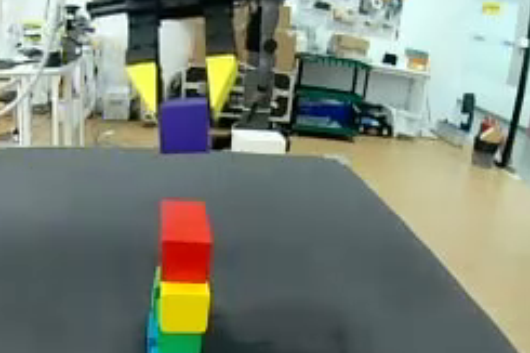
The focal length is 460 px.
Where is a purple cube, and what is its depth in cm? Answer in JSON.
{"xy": [184, 113], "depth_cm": 26.8}
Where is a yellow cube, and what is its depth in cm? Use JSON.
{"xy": [184, 302], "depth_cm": 28.0}
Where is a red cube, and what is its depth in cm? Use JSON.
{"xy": [184, 237], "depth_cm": 27.9}
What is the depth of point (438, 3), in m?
4.222
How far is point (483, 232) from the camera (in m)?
2.531
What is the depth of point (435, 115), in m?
4.769
